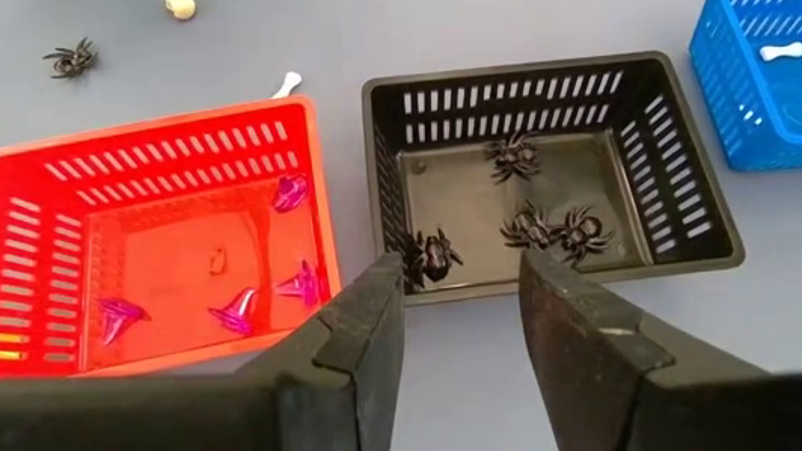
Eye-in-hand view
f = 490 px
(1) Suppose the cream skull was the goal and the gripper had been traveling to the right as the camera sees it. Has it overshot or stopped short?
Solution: overshot
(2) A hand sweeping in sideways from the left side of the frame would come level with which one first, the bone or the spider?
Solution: the spider
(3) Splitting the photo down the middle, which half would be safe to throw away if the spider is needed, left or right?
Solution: right
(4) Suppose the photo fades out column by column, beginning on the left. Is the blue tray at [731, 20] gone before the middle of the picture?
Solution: no
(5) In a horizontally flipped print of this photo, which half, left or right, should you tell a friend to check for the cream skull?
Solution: right
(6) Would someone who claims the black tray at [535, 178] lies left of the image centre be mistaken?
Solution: yes
